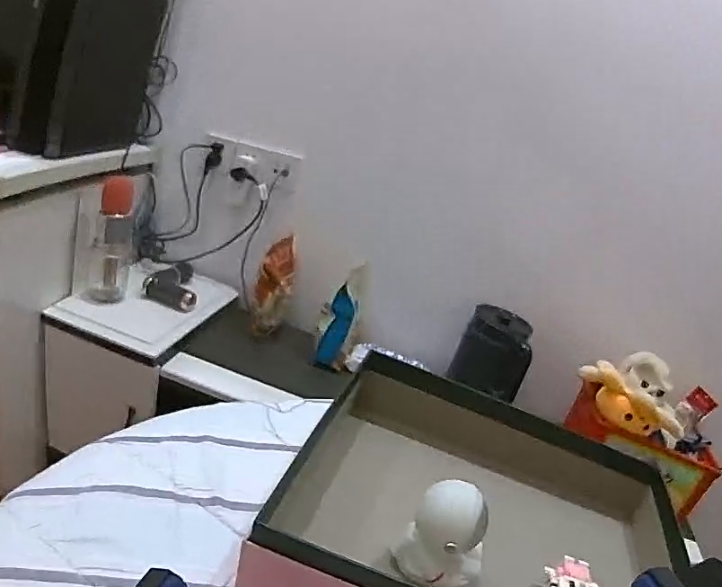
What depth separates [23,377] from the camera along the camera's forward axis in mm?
997

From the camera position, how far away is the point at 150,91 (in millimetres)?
1234

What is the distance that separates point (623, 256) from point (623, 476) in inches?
32.27

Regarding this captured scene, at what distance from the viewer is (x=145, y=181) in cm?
126.7

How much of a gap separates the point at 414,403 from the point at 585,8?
0.997 meters

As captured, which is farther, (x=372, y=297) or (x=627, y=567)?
(x=372, y=297)

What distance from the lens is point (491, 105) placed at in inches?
43.65

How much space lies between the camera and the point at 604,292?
1153mm

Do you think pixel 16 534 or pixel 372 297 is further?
pixel 372 297

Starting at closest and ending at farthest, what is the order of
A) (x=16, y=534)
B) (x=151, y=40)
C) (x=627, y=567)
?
(x=16, y=534) < (x=627, y=567) < (x=151, y=40)

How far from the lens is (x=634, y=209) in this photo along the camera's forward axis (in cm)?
109.4

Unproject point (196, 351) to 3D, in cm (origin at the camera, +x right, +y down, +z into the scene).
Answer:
(-33.5, 10.7, 108.9)

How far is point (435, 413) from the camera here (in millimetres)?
454

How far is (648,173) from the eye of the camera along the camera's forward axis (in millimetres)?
1066

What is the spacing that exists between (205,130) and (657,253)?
106.5 centimetres

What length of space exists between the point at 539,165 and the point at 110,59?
924 mm

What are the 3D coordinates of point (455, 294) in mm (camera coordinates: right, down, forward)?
(210, 0, 1228)

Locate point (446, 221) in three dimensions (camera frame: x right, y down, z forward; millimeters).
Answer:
(182, -159, 1192)

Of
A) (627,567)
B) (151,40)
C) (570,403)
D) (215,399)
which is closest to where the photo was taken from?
(627,567)

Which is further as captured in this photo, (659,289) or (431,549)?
(659,289)

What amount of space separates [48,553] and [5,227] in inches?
31.24

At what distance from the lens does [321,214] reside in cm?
124.5

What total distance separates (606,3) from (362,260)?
0.803 metres
